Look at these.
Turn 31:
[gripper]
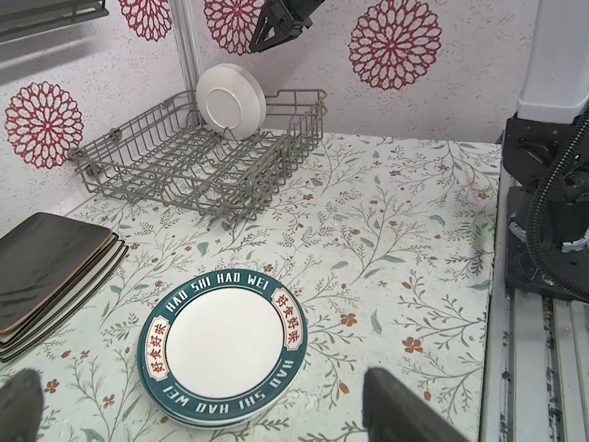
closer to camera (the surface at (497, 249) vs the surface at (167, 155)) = surface at (497, 249)
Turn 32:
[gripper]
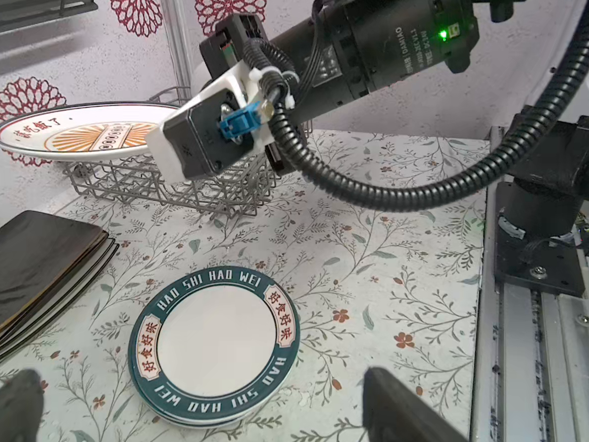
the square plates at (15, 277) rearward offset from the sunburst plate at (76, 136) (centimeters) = 13.5
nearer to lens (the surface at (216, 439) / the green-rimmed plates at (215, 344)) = surface at (216, 439)
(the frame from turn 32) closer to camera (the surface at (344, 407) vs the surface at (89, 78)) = surface at (344, 407)
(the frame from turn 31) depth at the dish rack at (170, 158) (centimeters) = 79.1
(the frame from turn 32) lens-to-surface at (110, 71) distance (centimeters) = 72.3
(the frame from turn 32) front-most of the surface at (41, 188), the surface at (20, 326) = surface at (20, 326)
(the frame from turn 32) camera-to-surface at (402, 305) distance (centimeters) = 43.6
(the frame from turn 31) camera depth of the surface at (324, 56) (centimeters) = 80.8
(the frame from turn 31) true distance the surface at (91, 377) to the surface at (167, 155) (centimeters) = 55.8
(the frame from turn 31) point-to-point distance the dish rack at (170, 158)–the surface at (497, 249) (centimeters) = 64.6
